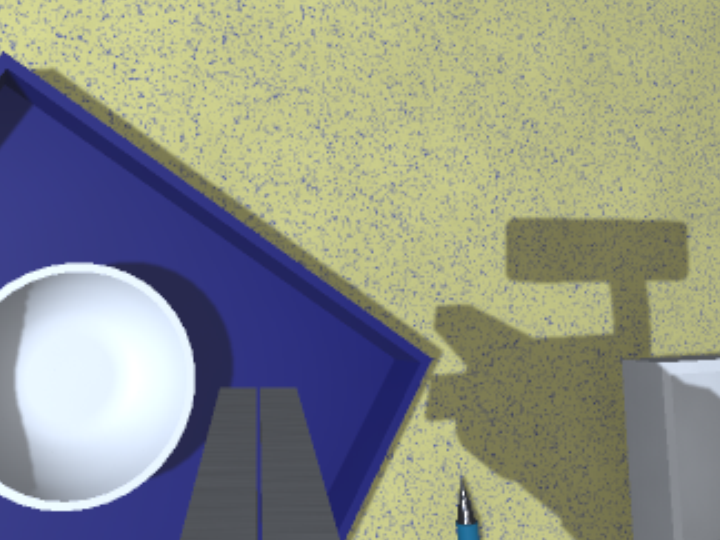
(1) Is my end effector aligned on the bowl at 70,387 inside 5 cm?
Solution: no
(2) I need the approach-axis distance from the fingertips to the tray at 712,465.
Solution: 22.3 cm from the fingertips.
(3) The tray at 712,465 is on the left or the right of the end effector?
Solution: Pretty sure it's right.
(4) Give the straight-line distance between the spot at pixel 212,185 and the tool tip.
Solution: Close to 18.4 cm.
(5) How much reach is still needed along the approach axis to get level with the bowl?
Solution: Close to 12.6 cm.
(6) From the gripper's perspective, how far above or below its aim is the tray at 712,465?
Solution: Estimate: 17.4 cm down.
